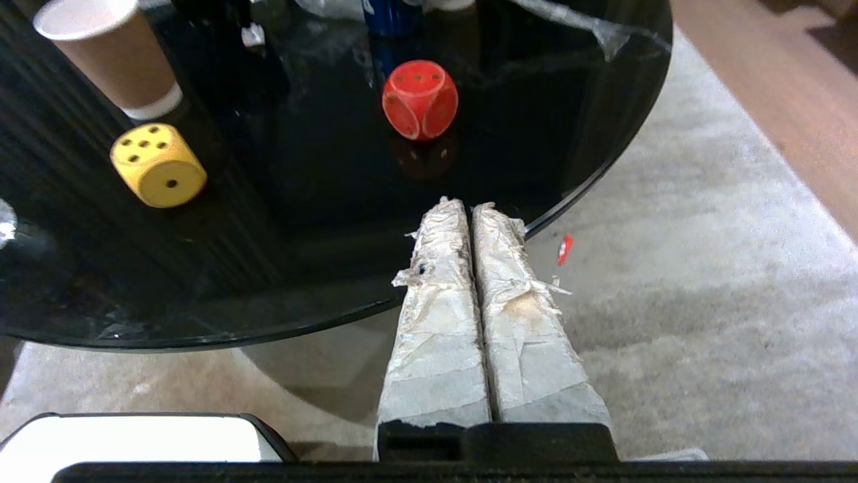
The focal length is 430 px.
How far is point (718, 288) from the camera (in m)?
0.742
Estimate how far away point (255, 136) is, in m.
0.406
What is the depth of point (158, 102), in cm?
42.3
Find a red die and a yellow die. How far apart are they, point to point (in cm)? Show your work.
Red die: pixel (421, 100), depth: about 35.2 cm
Yellow die: pixel (157, 164), depth: about 32.8 cm
Gap across the image: about 20.8 cm
Depth gap = 35.2 - 32.8 = 2.4 cm
Distance = sqrt(gap across the image^2 + depth gap^2) = sqrt(20.8^2 + 2.4^2) = 20.9 cm
